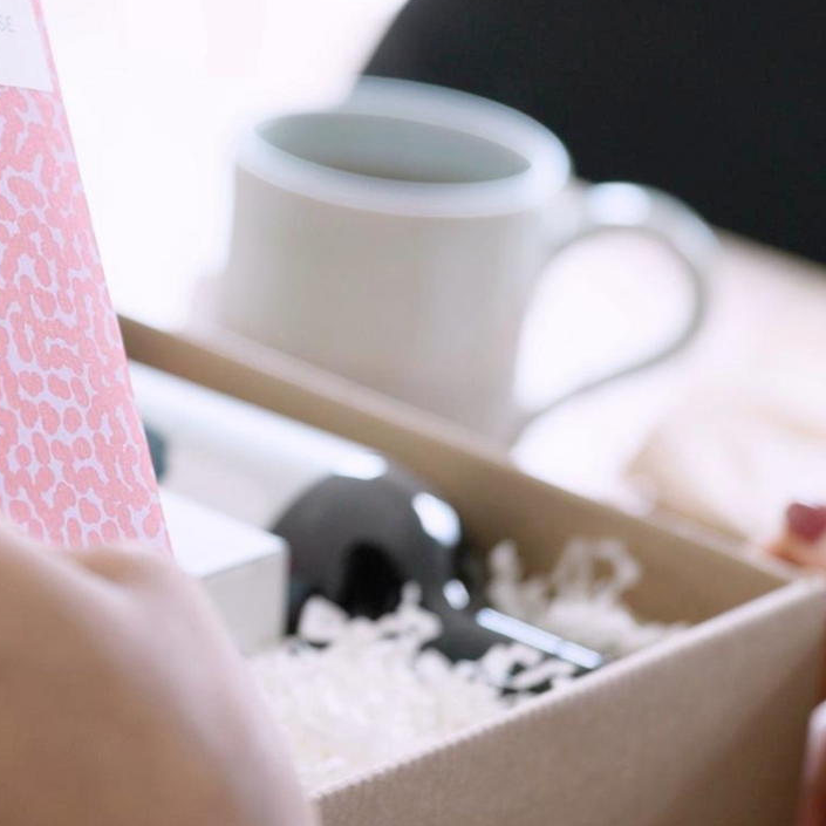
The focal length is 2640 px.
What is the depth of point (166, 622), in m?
0.376
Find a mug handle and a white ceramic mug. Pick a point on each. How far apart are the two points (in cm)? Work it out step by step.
Mug handle: pixel (668, 232), depth ≈ 69.1 cm
White ceramic mug: pixel (423, 245), depth ≈ 63.0 cm
Offset across the image ≈ 6.9 cm
Depth offset = 69.1 - 63.0 = 6.1 cm
Total distance = sqrt(offset across the image^2 + depth offset^2) = sqrt(6.9^2 + 6.1^2) = 9.2 cm
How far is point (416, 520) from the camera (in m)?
0.567
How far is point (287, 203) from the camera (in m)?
0.635
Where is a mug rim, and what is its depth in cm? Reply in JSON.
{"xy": [418, 192], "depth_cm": 65.1}
